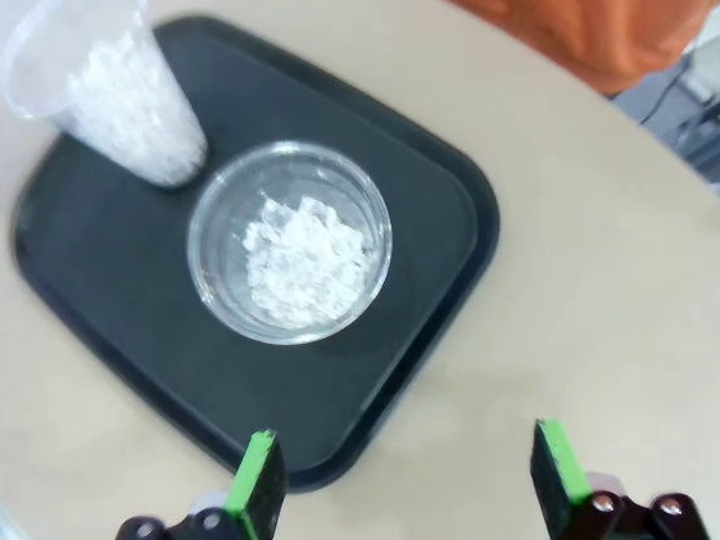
- the shorter cup at (291,241) to the surface at (425,30) straight line: 206 mm
- the shorter cup at (291,241) camera depth: 305 mm
- line length the surface at (682,172) to the surface at (583,261): 119 mm
- the surface at (522,438) camera range: 275 mm
- the surface at (678,84) depth estimate: 1168 mm
- depth at the surface at (583,261): 293 mm
